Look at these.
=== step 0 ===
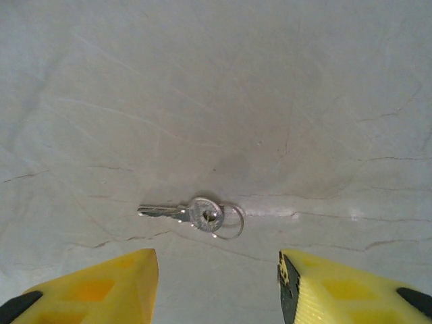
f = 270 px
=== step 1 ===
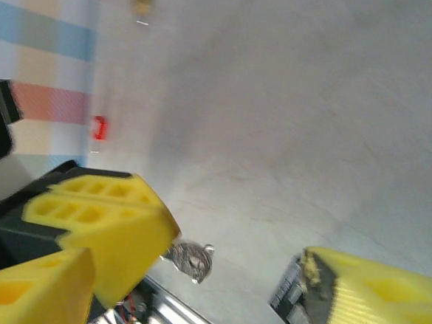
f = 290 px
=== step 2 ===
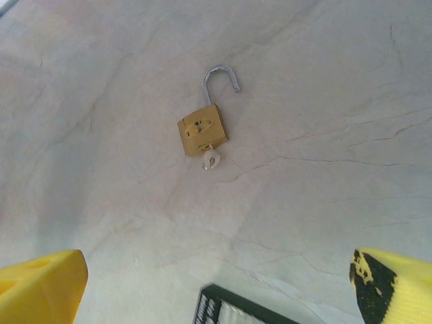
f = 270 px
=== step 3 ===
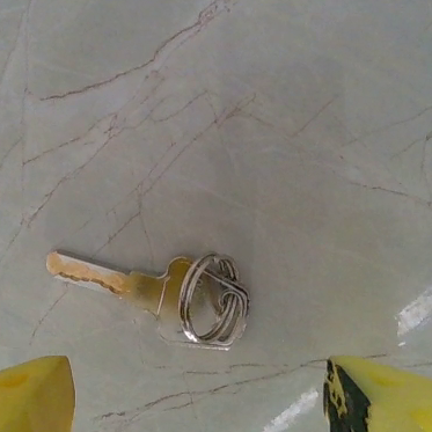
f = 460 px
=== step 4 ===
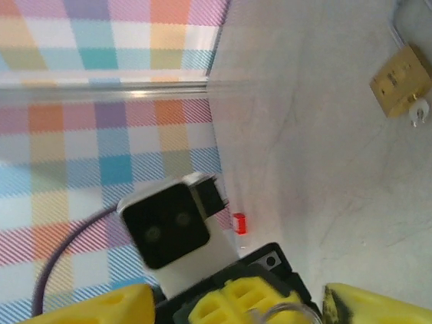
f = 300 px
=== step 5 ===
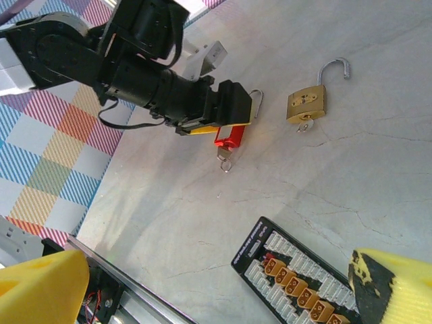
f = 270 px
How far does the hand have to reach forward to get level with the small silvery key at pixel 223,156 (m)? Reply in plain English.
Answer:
The small silvery key at pixel 223,156: 0.301m.
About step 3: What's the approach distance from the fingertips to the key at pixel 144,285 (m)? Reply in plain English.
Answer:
About 0.027m.
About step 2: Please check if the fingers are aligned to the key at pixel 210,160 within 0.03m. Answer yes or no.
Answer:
No
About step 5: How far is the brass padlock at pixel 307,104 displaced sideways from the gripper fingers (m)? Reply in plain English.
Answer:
0.113m to the right to line up with the brass padlock at pixel 307,104.
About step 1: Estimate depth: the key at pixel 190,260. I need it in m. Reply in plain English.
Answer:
The camera is 0.127m from the key at pixel 190,260.
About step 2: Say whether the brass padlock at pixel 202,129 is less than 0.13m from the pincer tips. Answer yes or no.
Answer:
No
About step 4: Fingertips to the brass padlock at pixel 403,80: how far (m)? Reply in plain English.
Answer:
That's about 0.237m.
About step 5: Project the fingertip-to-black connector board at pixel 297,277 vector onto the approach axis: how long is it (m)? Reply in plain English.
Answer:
0.103m in the pointing direction.
